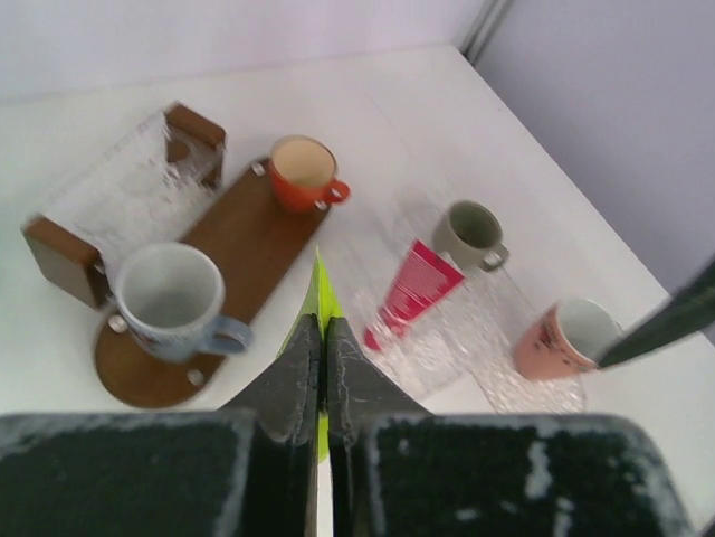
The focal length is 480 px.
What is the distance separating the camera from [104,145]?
49.7 centimetres

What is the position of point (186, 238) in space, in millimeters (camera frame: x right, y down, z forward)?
(-163, -28, 446)

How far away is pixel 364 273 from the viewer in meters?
0.516

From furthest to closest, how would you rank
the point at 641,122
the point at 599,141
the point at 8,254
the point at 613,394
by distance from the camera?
the point at 599,141 → the point at 641,122 → the point at 613,394 → the point at 8,254

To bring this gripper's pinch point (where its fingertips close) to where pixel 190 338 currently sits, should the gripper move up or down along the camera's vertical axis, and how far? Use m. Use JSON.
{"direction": "down", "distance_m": 0.029}

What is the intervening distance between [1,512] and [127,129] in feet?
1.863

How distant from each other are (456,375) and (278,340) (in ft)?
0.595

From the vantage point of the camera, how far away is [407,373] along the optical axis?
18.45 inches

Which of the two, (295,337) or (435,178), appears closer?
(295,337)

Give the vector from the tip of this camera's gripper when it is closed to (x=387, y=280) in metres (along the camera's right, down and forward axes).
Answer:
(0.041, -0.006, 0.371)

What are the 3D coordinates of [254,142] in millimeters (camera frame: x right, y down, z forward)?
(-123, -149, 563)

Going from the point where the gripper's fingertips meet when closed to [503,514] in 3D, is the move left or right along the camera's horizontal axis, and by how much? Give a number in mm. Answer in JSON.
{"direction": "right", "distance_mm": 19}

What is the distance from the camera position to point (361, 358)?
107 mm

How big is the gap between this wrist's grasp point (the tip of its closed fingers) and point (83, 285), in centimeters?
31.0

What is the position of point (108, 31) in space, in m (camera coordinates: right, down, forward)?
(-0.260, -0.246, 0.484)

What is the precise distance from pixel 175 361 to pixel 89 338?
0.088m

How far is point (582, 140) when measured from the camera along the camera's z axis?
73.0cm

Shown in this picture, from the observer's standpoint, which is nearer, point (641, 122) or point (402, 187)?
point (402, 187)

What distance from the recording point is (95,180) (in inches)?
15.73

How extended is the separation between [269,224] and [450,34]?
506 millimetres

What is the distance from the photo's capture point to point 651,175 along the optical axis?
0.670m

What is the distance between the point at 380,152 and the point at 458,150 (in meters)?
0.120

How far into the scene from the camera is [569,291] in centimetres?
59.3

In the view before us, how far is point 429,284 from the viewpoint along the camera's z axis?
37.1cm

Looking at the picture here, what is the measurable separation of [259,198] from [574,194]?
0.456 metres

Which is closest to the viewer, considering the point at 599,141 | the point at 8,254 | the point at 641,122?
the point at 8,254
